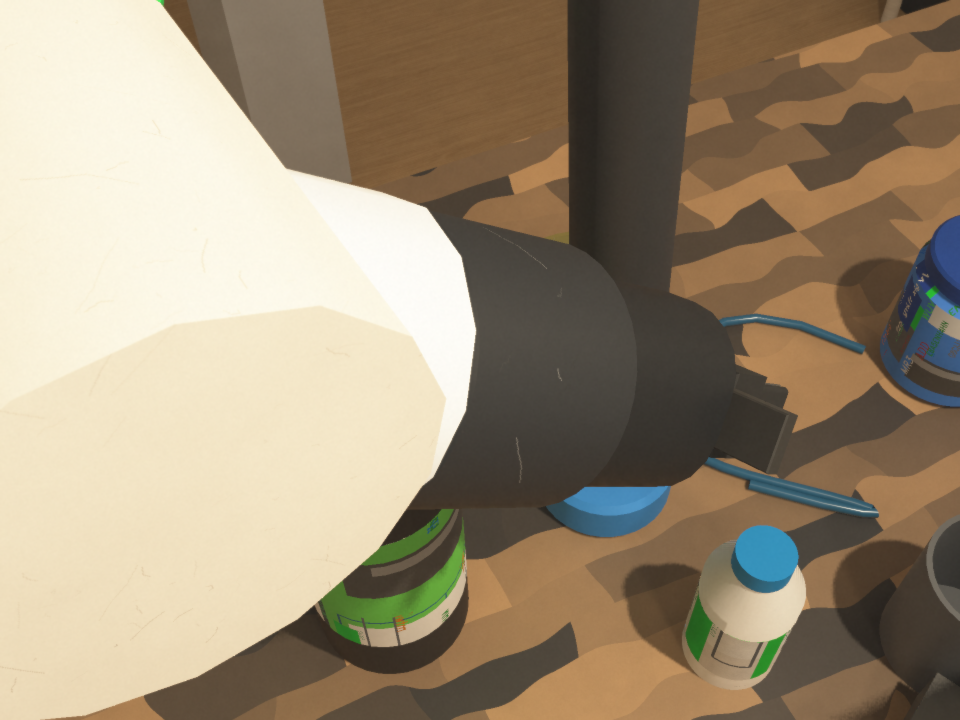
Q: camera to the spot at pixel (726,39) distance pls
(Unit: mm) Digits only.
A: 2183
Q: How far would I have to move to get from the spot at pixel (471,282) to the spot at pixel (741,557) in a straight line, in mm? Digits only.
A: 331
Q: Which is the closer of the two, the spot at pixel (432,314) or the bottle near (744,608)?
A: spot at pixel (432,314)
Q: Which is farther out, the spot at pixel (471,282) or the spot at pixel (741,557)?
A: spot at pixel (741,557)
